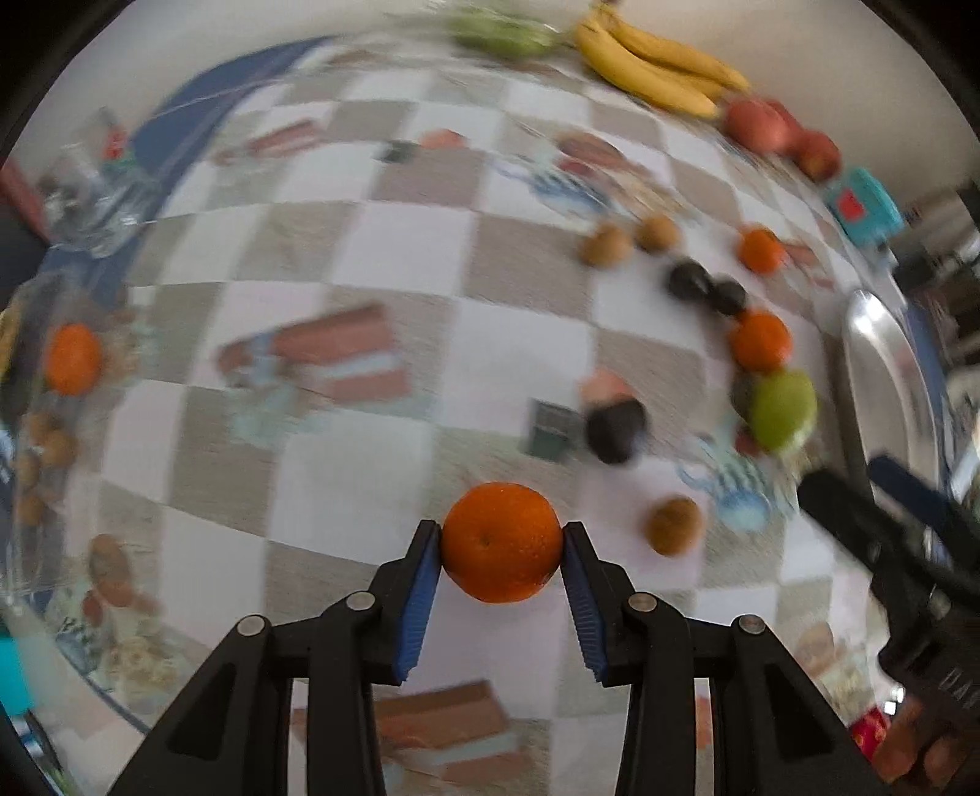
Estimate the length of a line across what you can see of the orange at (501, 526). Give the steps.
Physical size ≈ 3.7 cm
Edge pixels: (501, 482), (501, 602)
Apparent size = 602 - 482 = 120 px
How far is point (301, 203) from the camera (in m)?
0.172
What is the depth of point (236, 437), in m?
0.143
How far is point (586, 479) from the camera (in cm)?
15.9
